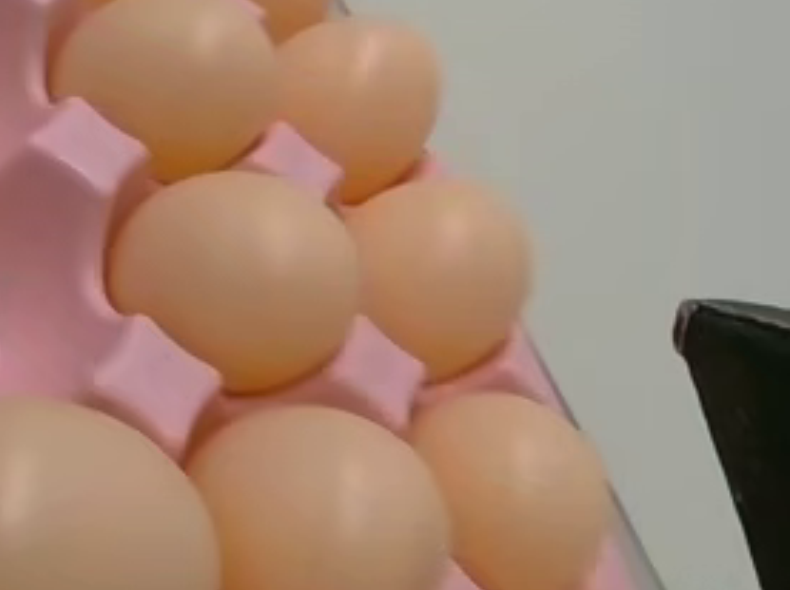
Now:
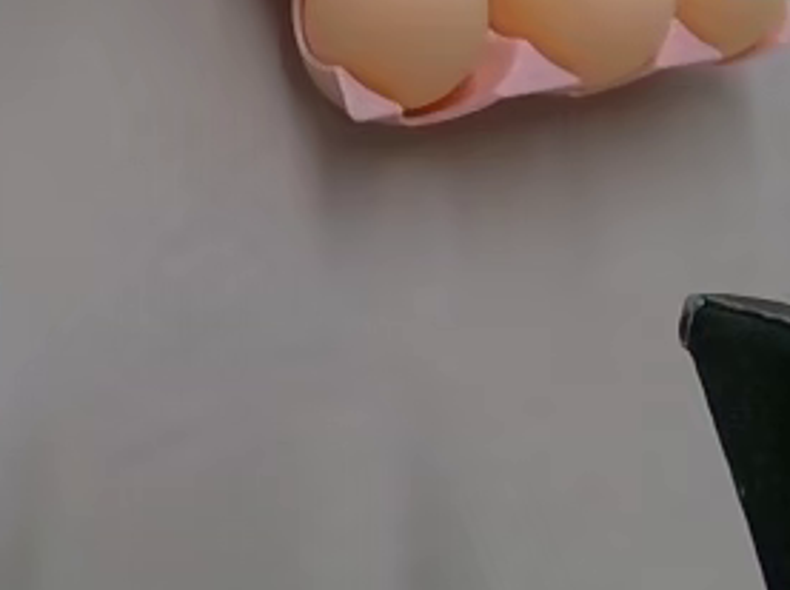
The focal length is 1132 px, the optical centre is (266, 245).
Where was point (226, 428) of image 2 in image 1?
out of view
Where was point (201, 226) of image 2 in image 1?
out of view
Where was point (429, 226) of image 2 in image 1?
out of view
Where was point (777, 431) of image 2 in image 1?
on the gripper
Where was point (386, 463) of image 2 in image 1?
out of view
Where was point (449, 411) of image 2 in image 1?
out of view
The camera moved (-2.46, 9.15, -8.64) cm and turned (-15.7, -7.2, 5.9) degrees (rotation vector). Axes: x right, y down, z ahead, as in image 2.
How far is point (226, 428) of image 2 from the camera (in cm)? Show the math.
Match in image 1: out of view, so can't triangulate
Depth by eye ≈ 20.7 cm
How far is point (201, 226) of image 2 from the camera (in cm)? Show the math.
Match in image 1: out of view, so can't triangulate
Depth by eye ≈ 22.6 cm
